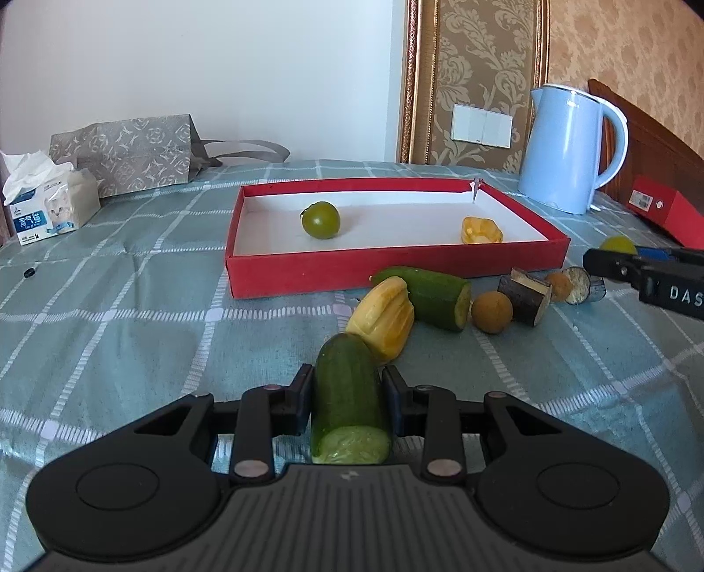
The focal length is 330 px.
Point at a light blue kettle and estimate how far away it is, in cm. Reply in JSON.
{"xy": [568, 150], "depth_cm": 44.8}
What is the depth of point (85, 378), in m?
0.152
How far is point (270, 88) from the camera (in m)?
0.665
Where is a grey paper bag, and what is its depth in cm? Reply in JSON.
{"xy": [128, 154], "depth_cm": 42.0}
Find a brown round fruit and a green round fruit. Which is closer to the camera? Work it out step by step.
Brown round fruit: pixel (492, 313), depth ≈ 20.1 cm
Green round fruit: pixel (321, 220), depth ≈ 29.2 cm
Depths: 20.1 < 29.2
Closer to the camera: brown round fruit
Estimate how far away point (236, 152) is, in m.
0.592
